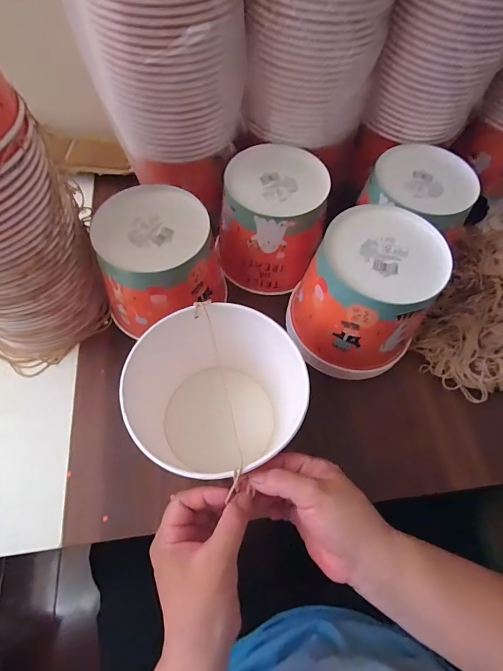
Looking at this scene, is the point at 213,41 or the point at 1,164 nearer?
the point at 1,164

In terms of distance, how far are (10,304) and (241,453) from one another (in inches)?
12.02

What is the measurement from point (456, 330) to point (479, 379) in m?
0.07

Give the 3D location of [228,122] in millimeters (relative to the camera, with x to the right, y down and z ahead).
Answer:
(-27, -252, 436)

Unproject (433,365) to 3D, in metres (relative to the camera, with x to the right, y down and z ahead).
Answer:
(0.241, 0.040, 0.487)

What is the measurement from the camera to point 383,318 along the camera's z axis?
363 mm

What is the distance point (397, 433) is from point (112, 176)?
0.60 m

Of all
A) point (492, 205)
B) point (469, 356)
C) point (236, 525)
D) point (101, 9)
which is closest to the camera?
point (236, 525)

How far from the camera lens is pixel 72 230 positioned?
39.8 cm

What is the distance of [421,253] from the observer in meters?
0.38

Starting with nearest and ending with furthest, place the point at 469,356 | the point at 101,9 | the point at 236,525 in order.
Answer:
the point at 236,525 → the point at 101,9 → the point at 469,356

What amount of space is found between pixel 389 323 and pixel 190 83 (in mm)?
324

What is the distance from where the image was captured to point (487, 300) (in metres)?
0.49

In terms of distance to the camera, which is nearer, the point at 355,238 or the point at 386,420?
the point at 355,238

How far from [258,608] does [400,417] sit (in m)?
0.34

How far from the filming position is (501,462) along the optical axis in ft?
1.47

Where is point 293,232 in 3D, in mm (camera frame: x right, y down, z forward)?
(53, -127, 456)

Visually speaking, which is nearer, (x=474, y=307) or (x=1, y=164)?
(x=1, y=164)

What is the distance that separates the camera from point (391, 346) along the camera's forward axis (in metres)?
0.42

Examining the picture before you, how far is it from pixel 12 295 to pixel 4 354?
0.14 meters

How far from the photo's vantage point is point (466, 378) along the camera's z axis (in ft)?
1.53

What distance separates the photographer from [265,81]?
0.43 meters

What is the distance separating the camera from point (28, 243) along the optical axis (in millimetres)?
356
